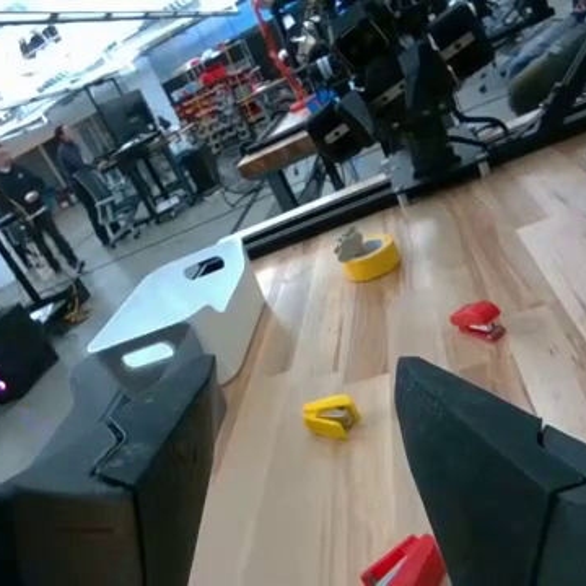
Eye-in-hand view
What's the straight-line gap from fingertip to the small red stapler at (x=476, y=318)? approx. 325 mm
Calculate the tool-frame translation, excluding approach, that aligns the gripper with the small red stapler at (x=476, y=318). right by 147 mm / down by 95 mm
